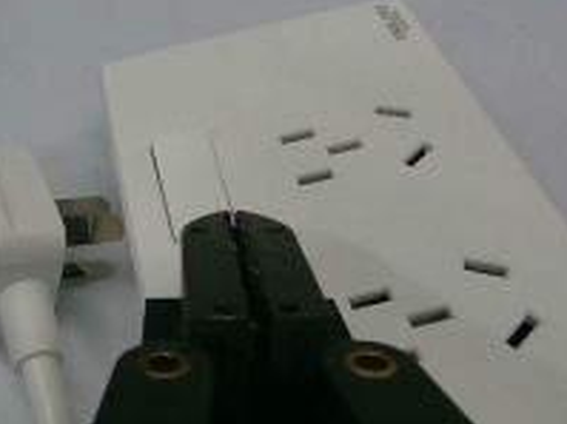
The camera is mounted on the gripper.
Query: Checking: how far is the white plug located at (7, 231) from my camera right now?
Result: roughly 11.7cm
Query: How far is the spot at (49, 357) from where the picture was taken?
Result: roughly 11.5cm
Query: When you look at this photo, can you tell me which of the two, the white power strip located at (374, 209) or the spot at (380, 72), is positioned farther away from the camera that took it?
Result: the spot at (380, 72)
